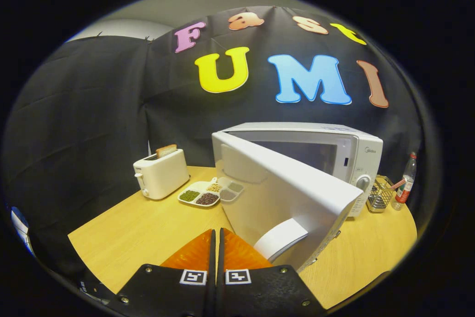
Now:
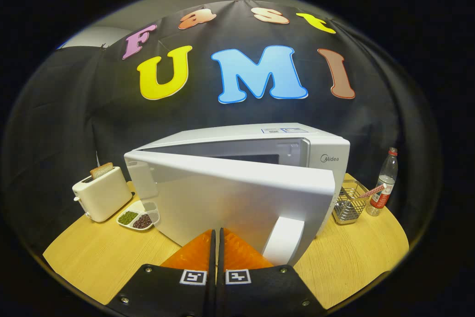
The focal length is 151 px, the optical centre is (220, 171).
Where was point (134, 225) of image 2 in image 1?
[198, 202]
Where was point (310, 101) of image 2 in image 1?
[353, 107]
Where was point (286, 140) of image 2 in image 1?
[341, 135]
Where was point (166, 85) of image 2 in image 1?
[227, 81]
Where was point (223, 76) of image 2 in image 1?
[279, 78]
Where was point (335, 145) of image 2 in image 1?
[375, 141]
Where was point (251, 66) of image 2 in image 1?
[304, 71]
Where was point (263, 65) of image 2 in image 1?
[314, 72]
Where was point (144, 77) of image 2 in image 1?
[203, 71]
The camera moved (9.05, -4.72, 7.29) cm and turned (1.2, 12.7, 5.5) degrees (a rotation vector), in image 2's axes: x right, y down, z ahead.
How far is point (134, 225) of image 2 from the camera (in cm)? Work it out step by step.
In image 1: (198, 202)
Lens distortion: too large to triangulate
Depth by eye ≈ 36.5 cm
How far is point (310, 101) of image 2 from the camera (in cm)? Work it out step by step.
In image 1: (353, 107)
Lens distortion: too large to triangulate
Depth by eye ≈ 44.0 cm
